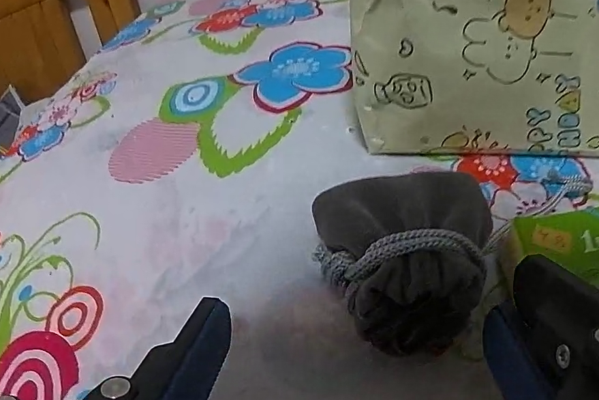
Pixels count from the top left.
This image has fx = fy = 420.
Prompt: Which side of the image is free of the grey drawstring pouch, right or left?
[1] left [2] right
Response: 1

Prompt: For someone behind the camera facing the same way, is the grey drawstring pouch on their right-hand side?
[1] yes [2] no
Response: 1

